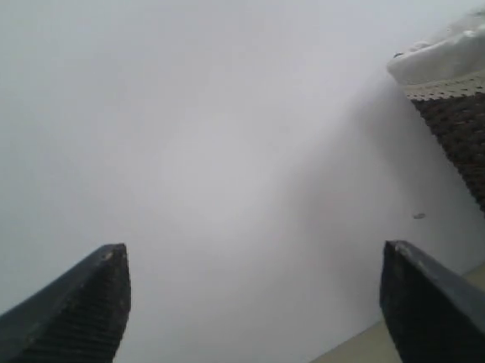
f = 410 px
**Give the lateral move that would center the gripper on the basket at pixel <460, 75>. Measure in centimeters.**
right: 20.7 cm

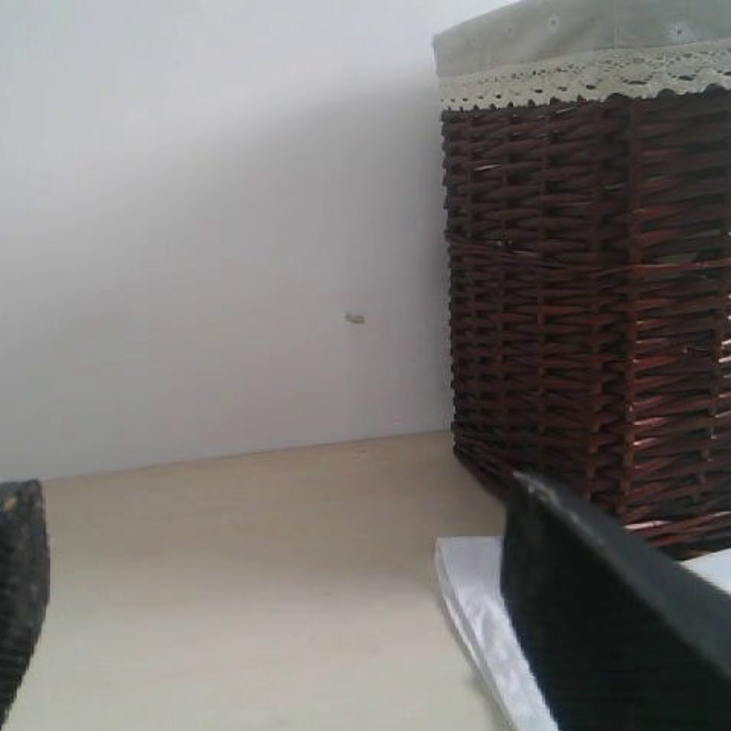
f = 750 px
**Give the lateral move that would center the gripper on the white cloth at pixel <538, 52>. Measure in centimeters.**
right: 15.9 cm

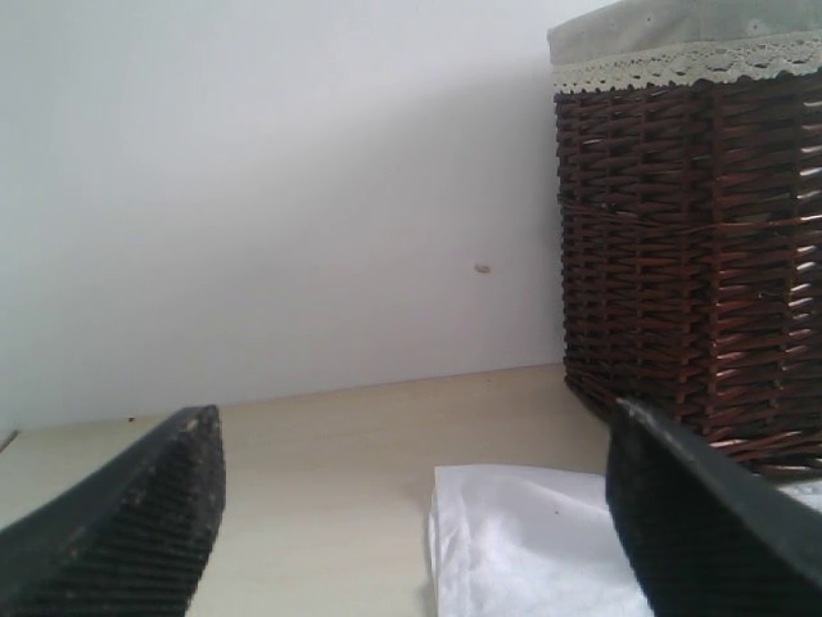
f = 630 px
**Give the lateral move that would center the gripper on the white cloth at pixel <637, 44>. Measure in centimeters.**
right: 15.9 cm

